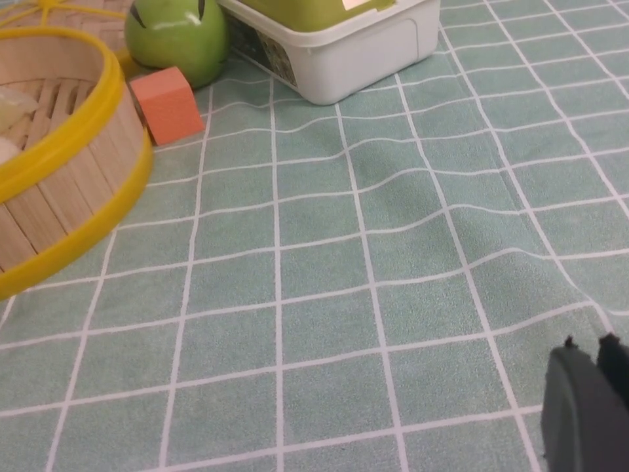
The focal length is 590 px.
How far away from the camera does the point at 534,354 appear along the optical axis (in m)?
0.249

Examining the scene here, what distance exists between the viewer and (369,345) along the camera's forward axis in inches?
10.53

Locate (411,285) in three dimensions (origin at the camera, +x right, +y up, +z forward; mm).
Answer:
(48, -24, 290)

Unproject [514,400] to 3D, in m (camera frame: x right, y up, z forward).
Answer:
(0.080, -0.067, 0.235)

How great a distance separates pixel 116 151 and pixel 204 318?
12.5 cm

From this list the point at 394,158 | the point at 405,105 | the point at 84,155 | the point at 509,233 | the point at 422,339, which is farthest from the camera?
the point at 405,105

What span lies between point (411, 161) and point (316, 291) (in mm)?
115

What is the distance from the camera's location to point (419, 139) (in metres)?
0.381

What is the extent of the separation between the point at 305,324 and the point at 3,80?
33.3 centimetres

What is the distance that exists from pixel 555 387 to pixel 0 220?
292 mm

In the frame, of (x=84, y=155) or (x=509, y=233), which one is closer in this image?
(x=509, y=233)

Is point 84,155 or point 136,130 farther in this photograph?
point 136,130

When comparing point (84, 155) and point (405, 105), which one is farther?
point (405, 105)

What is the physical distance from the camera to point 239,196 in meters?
0.366

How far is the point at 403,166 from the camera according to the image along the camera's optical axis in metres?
0.362

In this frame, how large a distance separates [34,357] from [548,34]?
1.372 feet

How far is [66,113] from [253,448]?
287mm

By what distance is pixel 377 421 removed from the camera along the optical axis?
239 mm

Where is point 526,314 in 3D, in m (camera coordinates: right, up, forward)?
(0.096, -0.036, 0.264)

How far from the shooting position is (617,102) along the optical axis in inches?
14.87

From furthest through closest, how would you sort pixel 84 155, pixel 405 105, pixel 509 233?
pixel 405 105 > pixel 84 155 > pixel 509 233

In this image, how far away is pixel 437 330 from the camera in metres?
0.267

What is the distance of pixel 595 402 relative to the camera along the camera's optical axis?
0.290 ft
